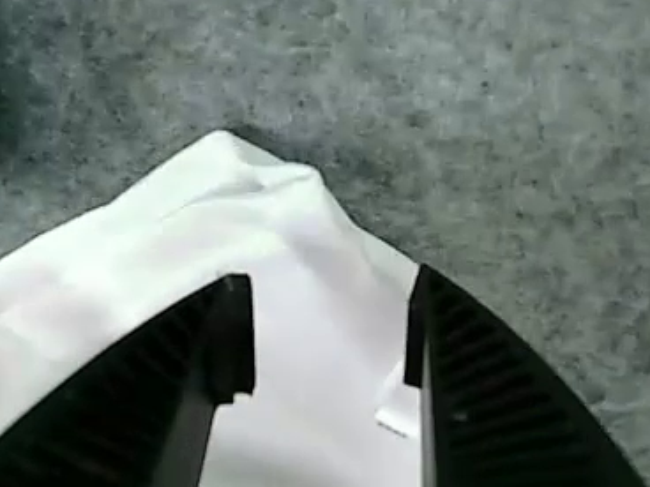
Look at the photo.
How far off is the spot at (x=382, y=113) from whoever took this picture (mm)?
148 millimeters
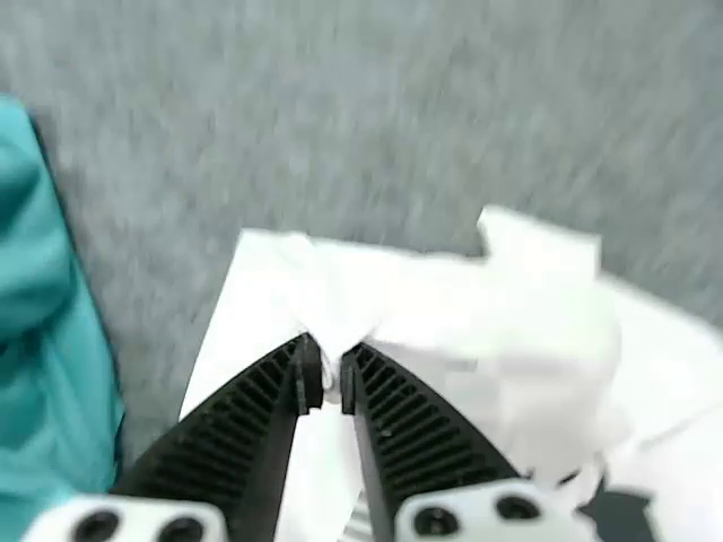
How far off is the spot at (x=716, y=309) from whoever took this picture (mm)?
205 millimeters
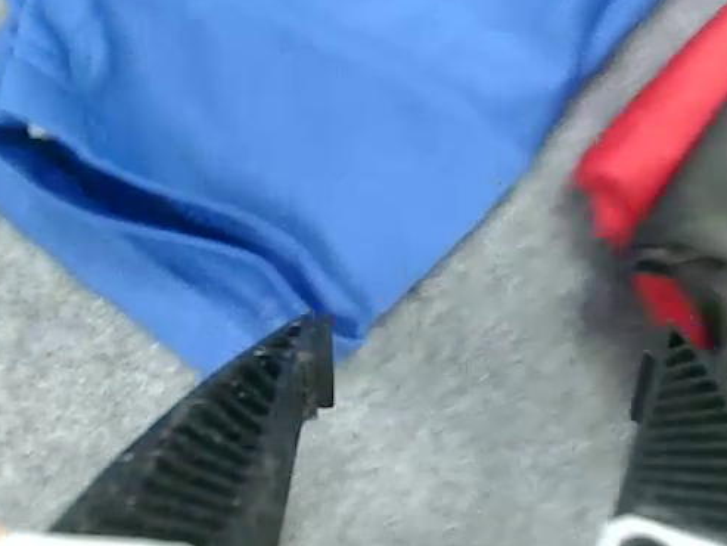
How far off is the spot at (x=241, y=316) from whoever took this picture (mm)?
182 millimeters
